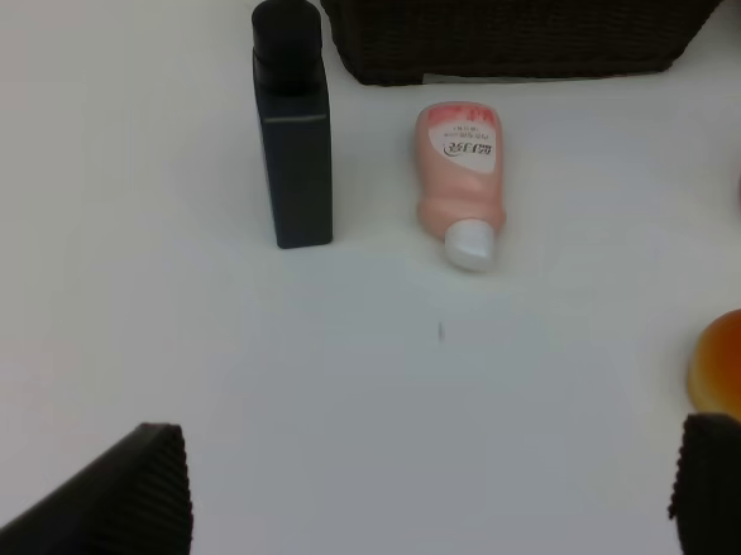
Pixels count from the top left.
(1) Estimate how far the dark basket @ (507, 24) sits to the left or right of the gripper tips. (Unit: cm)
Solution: 6.0 cm to the right or so.
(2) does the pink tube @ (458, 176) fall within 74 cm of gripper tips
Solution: yes
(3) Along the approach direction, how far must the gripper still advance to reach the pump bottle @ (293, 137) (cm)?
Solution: Around 26.6 cm to go.
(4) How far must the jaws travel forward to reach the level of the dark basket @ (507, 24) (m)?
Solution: Estimated 0.408 m.
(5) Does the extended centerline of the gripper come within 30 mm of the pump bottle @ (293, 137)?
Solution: no
